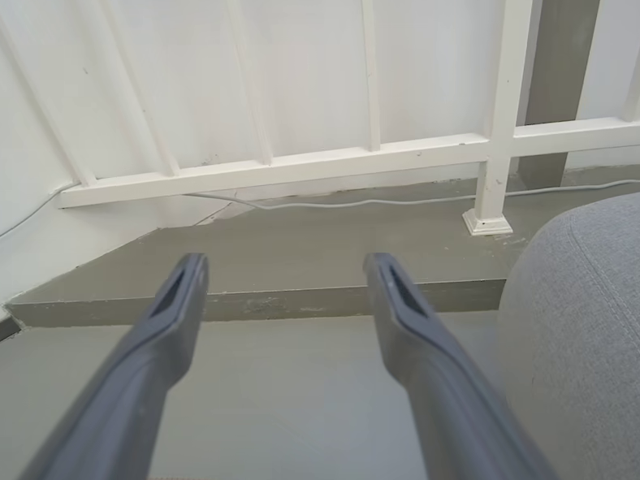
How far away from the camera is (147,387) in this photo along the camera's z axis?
0.069 meters

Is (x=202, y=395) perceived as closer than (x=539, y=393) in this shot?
No

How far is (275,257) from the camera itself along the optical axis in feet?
2.633

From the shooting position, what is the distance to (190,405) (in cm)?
63.7

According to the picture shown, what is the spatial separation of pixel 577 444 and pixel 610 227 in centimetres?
18.1

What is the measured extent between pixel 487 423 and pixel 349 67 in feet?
2.912

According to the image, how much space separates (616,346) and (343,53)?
736mm

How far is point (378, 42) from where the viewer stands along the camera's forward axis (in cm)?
83.0

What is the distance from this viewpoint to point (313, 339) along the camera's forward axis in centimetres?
71.8

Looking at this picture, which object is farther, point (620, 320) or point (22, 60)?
point (22, 60)

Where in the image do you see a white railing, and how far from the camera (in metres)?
(279,167), 0.719 metres

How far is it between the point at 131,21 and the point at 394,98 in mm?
590

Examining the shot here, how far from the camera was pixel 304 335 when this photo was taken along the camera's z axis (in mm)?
726

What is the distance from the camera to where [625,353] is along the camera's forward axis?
289mm

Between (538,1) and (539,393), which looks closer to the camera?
(539,393)

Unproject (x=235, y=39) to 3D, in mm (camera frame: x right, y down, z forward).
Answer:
(-131, -314, 601)

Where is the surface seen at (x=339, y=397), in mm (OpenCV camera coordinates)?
(30, 242, 622)

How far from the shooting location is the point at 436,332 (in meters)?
0.084
